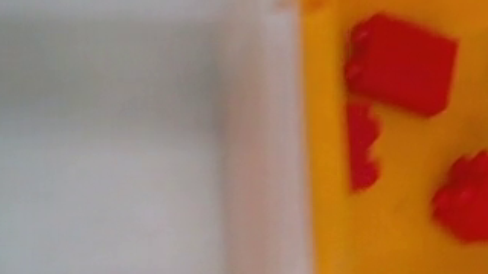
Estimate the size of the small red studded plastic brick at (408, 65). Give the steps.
Real size ≈ 4.3 cm
Edge pixels: (350, 48), (451, 79)
Size in the image = √((451 − 350)² + (79 − 48)²) = 106 px
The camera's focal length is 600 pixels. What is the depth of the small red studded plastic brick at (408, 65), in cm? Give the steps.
Depth = focal length × real size / size in the image = 600 × 4.3 / 106 = 24.3 cm
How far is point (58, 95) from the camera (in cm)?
22.4
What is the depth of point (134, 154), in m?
0.229
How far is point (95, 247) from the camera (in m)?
0.221
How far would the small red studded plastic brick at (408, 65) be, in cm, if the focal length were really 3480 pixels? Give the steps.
Depth = focal length × real size / size in the image = 3480 × 4.3 / 106 = 141.2 cm
